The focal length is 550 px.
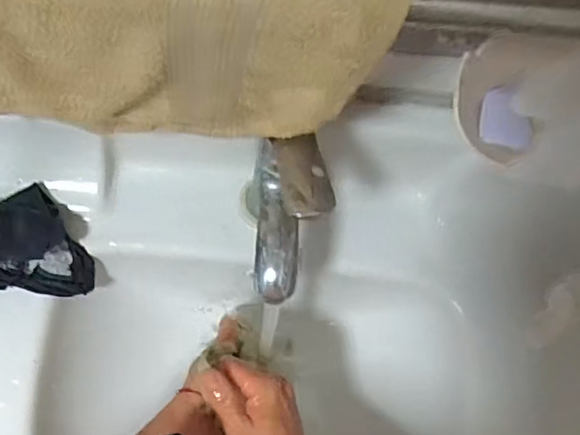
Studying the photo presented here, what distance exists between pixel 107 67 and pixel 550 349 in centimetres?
47.0

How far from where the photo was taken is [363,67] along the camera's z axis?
1.073ft

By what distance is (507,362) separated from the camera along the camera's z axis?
56.8cm

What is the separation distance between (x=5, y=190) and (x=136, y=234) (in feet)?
0.478

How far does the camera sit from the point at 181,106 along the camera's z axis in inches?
14.54

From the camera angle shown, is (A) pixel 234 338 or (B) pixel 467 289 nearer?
(A) pixel 234 338

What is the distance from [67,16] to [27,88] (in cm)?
7.1

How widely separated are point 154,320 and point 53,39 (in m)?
0.393

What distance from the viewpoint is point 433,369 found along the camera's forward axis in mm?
589

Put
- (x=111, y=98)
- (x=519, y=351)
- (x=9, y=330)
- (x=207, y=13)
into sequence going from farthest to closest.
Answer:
(x=519, y=351), (x=9, y=330), (x=111, y=98), (x=207, y=13)

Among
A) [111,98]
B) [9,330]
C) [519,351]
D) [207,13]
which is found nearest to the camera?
[207,13]

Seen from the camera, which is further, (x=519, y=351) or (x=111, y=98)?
(x=519, y=351)

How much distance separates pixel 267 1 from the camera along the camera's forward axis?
29.0 centimetres

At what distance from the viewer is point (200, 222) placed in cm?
59.6

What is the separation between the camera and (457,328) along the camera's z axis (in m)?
0.589

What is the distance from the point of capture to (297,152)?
0.418 metres

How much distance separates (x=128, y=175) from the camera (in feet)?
1.870

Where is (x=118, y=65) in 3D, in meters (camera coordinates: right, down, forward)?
(-0.100, -0.086, 0.325)

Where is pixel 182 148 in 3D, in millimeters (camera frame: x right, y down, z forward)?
(-113, -69, 581)

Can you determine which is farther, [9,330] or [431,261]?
[431,261]

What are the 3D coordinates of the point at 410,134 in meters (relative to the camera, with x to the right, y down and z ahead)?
(0.109, -0.074, 0.588)

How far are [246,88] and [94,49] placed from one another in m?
0.093

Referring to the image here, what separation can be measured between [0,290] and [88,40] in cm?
31.9
